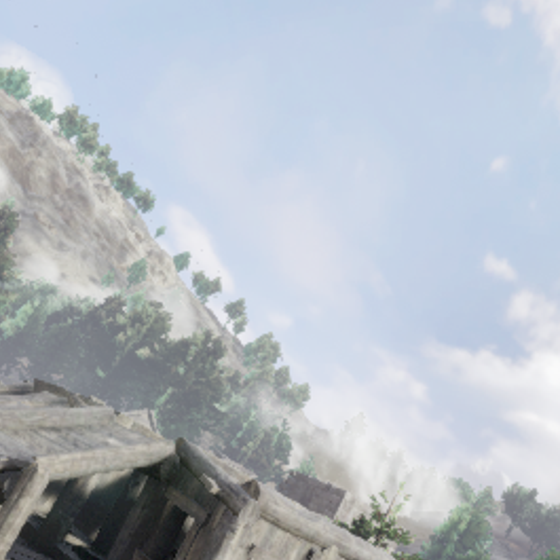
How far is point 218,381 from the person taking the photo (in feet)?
225

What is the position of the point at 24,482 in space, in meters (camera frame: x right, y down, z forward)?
(-3.95, 3.25, 10.54)

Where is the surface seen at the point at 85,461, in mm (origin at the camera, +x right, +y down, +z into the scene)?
(-3157, 3078, 11078)

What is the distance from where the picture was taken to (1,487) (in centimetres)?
1061

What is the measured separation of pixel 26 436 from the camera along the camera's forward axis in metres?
12.3

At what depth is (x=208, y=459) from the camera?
11.8 metres

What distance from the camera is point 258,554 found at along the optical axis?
10.6 metres

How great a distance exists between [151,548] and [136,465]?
4.77ft

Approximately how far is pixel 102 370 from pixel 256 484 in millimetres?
59953

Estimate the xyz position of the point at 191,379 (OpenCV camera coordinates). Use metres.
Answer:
(-8.01, 9.81, 63.22)

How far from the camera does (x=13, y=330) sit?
6948 centimetres

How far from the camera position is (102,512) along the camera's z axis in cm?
1888

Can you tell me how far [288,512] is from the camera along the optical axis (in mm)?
10995

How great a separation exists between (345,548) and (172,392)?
56781mm

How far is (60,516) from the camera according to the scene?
13.3 metres
